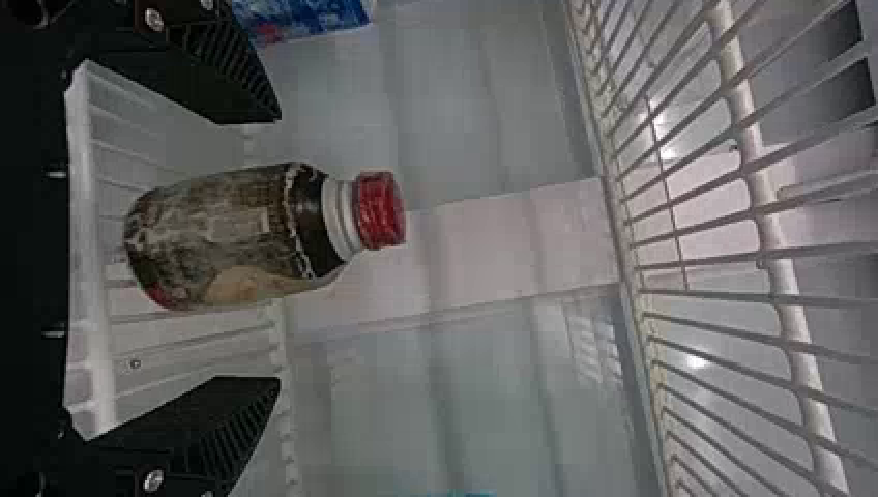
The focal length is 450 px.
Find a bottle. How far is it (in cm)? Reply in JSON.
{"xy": [247, 235], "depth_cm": 20.4}
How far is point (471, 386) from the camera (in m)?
0.36
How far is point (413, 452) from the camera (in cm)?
36.4
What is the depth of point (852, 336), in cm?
33.3
